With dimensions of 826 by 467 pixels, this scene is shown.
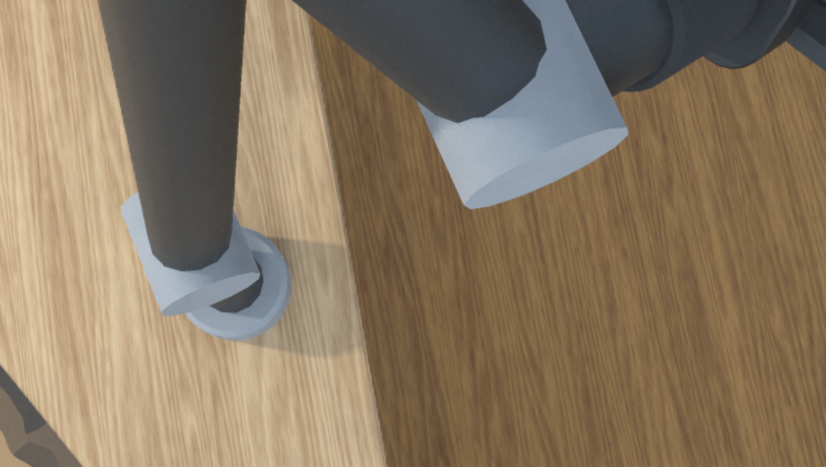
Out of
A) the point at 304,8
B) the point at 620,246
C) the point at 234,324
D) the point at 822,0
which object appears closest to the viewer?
the point at 304,8

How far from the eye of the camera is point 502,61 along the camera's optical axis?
14.17 inches

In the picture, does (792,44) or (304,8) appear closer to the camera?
(304,8)

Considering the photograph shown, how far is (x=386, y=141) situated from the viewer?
160.4 cm

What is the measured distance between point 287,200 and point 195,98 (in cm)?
48.1

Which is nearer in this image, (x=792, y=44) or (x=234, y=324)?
(x=792, y=44)

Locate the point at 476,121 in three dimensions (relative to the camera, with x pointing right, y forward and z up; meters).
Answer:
(0.020, 0.378, 0.036)

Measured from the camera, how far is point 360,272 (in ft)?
5.157

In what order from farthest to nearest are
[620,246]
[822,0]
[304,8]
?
[620,246] > [822,0] > [304,8]

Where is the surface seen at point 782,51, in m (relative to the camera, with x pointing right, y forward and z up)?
(0.508, 1.626, 0.251)

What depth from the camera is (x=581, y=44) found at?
390 mm

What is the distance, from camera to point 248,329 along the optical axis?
83.3 cm

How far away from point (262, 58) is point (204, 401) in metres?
0.262

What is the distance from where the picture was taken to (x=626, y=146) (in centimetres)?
160.2

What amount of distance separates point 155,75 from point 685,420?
49.88 inches

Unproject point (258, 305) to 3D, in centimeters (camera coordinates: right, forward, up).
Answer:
(-10.9, 83.5, -5.1)

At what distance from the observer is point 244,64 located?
0.904m

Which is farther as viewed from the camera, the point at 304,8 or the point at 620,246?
the point at 620,246

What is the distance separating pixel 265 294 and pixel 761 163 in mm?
963

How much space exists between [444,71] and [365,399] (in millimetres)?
536

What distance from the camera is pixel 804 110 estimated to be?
1.611 metres

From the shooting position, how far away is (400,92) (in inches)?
63.66

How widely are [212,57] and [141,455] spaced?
53.5 centimetres
